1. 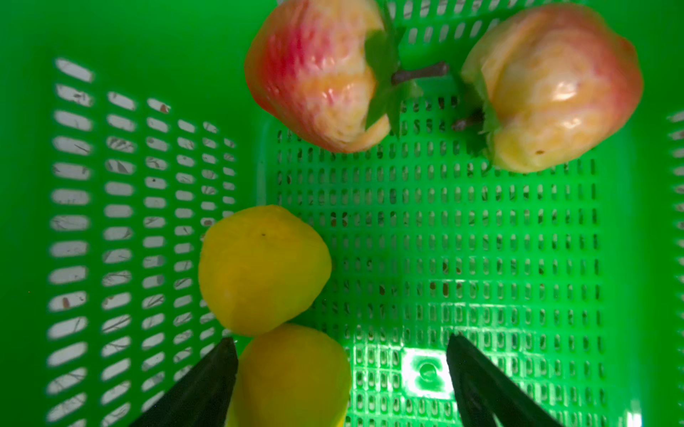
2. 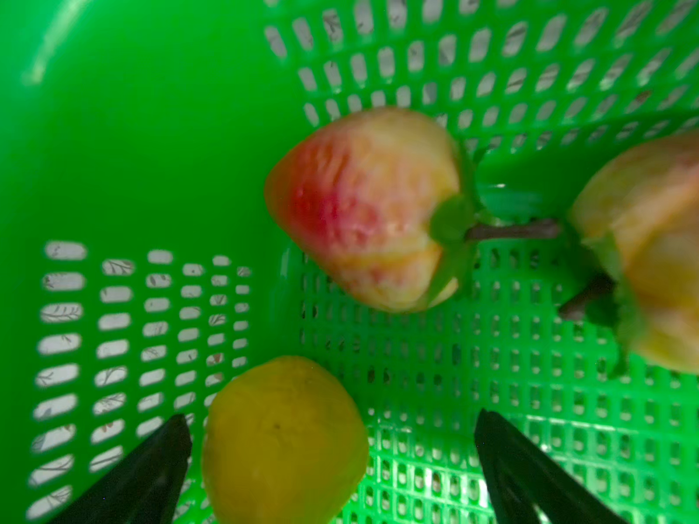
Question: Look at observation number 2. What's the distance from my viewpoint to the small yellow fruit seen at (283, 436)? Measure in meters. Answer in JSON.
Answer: {"value_m": 0.087}

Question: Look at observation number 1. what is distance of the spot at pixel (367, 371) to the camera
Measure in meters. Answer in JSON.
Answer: {"value_m": 0.133}

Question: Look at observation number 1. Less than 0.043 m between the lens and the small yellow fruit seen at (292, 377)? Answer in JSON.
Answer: {"value": false}

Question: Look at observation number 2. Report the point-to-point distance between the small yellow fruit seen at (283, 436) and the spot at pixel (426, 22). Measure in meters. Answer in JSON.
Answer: {"value_m": 0.107}

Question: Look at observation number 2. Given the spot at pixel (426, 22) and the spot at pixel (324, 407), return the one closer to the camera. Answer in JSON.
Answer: {"value": "spot at pixel (426, 22)"}

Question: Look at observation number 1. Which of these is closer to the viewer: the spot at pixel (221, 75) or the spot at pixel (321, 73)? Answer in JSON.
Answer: {"value": "spot at pixel (321, 73)"}

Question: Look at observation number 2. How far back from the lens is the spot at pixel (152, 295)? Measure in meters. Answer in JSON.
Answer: {"value_m": 0.090}

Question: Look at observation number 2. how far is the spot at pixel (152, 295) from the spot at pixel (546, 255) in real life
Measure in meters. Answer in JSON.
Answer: {"value_m": 0.138}

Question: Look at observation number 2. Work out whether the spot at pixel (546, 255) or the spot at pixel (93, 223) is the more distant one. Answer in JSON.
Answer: {"value": "spot at pixel (546, 255)"}

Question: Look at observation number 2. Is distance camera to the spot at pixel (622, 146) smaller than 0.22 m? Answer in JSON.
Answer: {"value": true}

